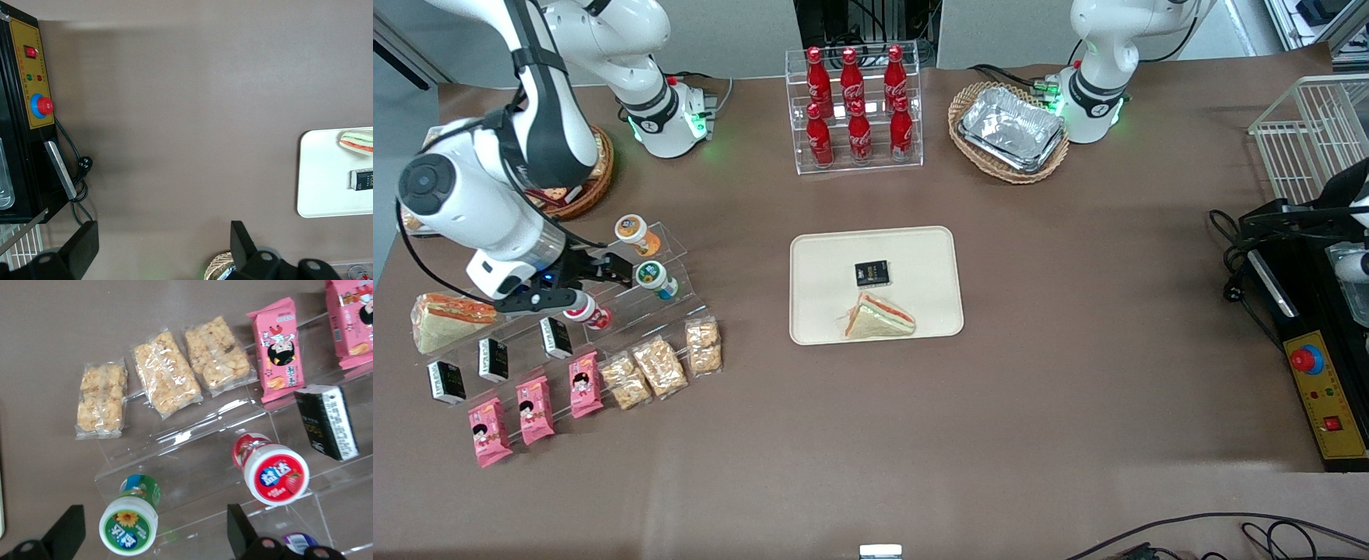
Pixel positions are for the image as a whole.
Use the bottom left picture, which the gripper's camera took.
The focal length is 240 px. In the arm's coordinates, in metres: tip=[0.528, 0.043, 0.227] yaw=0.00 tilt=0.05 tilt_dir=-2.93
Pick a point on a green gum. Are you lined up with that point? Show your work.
Green gum: at (128, 524)
Where the gripper would land: (175, 436)
Offset right in the picture ≈ -0.038 m
Offset up in the picture ≈ -0.053 m
Picture right, in the arm's axes = (cos(yaw), sin(yaw)) = (cos(0.00), sin(0.00)) = (1.000, 0.000)
Picture up, in the arm's axes = (-sin(yaw), cos(yaw)) = (0.000, 1.000)
Move = offset right × picture right + offset up × picture up = -0.038 × (1.000, 0.000) + (-0.053) × (0.000, 1.000) = (-0.038, -0.053) m
Target = tip + move = (0.528, 0.043) + (-0.038, -0.053) = (0.490, -0.010) m
Length of the move = √((-0.038)² + (-0.053)²) = 0.065 m
Lined up (within 0.02 m)? 0.065 ≥ 0.02, so no
